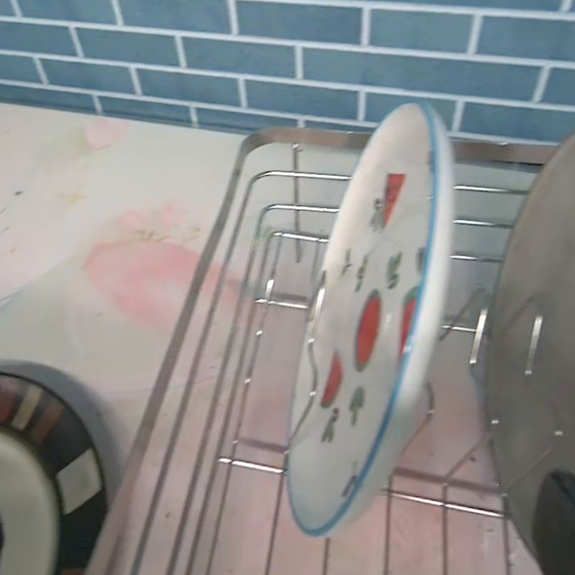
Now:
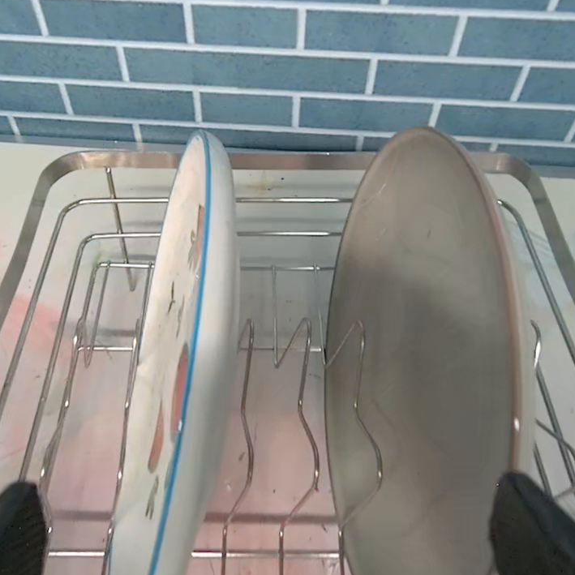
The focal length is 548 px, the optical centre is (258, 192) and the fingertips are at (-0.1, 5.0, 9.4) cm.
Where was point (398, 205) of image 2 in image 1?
out of view
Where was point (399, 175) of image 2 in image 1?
out of view
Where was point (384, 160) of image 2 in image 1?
out of view
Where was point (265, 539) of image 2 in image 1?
[426, 492]
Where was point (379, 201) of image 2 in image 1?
[569, 180]
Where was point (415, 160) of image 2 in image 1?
out of view
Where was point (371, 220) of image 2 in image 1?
[557, 200]
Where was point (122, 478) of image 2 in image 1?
[293, 414]
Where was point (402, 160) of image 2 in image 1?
out of view
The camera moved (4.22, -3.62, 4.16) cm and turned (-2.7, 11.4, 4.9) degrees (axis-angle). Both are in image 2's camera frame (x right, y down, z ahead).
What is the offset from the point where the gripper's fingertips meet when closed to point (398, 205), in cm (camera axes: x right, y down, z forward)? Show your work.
Match in image 1: out of view, so can't triangulate
Depth by eye ≈ 28.1 cm
Right of the camera = (x − centre x) × depth ÷ focal length = (398 − 258) × 28.1 ÷ 548 = 7.2 cm
Down from the camera = (y − centre y) × depth ÷ focal length = (205 − 192) × 28.1 ÷ 548 = 0.7 cm
From the fingertips = (right, down, depth) − fingertips = (7.2, 0.7, 28.1) − (-0.1, 5.0, 9.4) = (7.3, -4.3, 18.7) cm
Is that point where the fingertips would close? no
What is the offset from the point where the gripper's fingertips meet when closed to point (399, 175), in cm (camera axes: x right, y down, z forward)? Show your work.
Match in image 1: out of view, so can't triangulate
Depth by eye ≈ 27.8 cm
Right of the camera = (x − centre x) × depth ÷ focal length = (399 − 258) × 27.8 ÷ 548 = 7.2 cm
Down from the camera = (y − centre y) × depth ÷ focal length = (175 − 192) × 27.8 ÷ 548 = -0.9 cm
From the fingertips = (right, down, depth) − fingertips = (7.2, -0.9, 27.8) − (-0.1, 5.0, 9.4) = (7.3, -5.9, 18.4) cm
Is that point where the fingertips would close? no
